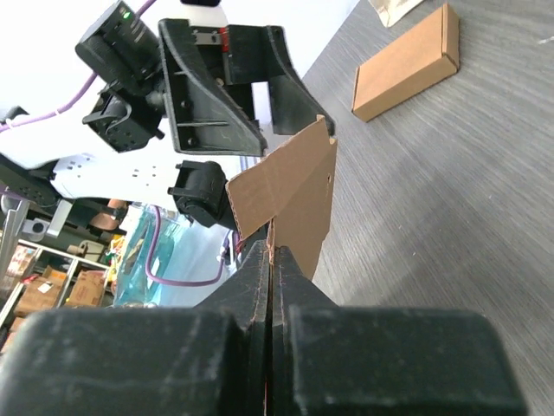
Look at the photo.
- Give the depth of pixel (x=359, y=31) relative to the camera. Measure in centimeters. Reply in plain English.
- Measured from the camera, pixel (x=359, y=31) is 57.5 centimeters away.
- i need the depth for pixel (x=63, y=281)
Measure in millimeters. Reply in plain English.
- The camera is separated from pixel (x=63, y=281) by 3373 millimeters.
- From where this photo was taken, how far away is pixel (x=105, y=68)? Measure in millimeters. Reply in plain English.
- The z-distance from the camera to pixel (x=105, y=68) is 314 millimeters.
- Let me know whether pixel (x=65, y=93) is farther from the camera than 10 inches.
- Yep
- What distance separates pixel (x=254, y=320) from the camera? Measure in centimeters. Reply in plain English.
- Pixel (x=254, y=320) lies at roughly 6.5 centimeters from the camera.
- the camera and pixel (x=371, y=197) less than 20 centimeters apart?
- Nope
